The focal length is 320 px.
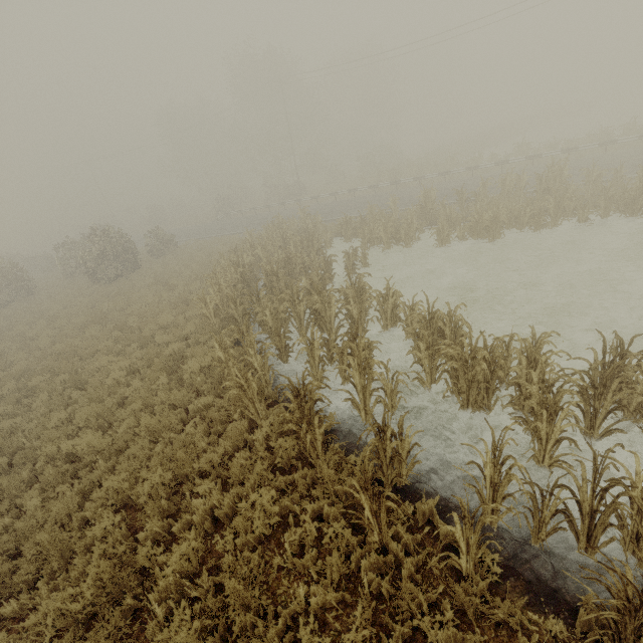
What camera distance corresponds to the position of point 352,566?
414cm

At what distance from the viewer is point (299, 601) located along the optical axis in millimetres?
4246

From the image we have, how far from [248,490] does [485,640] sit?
381 cm

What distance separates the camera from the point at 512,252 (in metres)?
13.6

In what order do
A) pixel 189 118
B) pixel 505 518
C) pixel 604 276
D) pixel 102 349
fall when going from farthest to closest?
pixel 189 118, pixel 102 349, pixel 604 276, pixel 505 518

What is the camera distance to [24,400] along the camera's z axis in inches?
400

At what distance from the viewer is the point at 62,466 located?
7.30m

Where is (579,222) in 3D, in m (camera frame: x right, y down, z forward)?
(10.56, -4.06, 13.18)

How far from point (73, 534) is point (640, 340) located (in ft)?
40.6

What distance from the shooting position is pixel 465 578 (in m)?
4.04

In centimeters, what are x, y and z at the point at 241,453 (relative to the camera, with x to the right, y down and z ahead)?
(-156, 258, 629)

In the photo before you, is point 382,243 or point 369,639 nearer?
point 369,639

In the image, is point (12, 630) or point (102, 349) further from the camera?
point (102, 349)

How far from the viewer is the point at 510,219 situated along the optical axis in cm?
1431

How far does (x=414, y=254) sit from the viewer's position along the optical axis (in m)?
16.1

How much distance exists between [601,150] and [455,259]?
18.8 m

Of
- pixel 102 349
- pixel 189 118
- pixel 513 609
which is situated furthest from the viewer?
pixel 189 118

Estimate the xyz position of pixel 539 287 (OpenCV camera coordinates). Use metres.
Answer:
(7.25, -1.12, 10.71)

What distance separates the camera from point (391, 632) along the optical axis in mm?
3789

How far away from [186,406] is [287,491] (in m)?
4.25

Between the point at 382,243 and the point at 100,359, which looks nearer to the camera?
the point at 100,359

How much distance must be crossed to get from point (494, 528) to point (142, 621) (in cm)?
509
